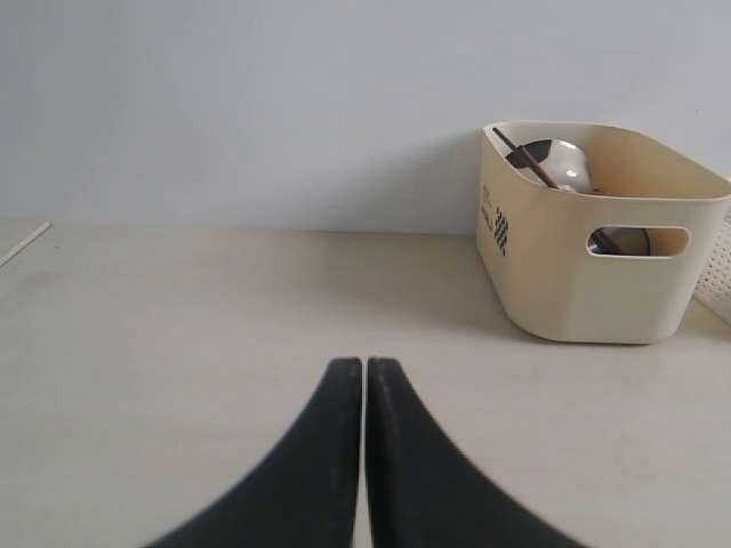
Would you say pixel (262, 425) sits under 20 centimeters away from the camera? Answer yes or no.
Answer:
No.
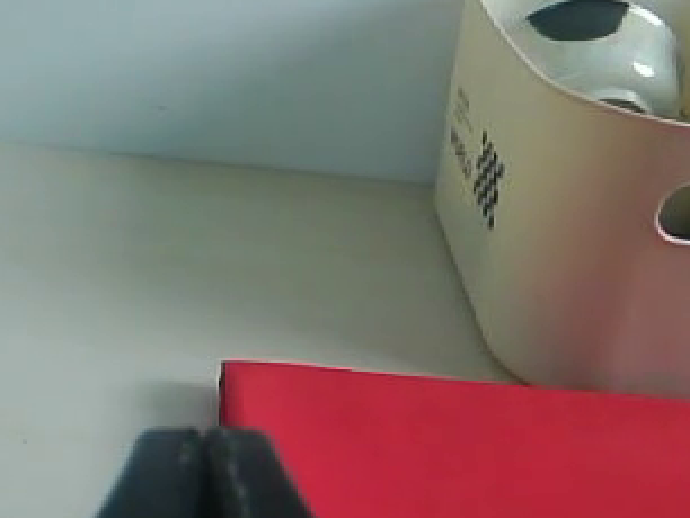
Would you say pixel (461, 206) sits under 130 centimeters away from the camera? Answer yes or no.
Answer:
Yes.
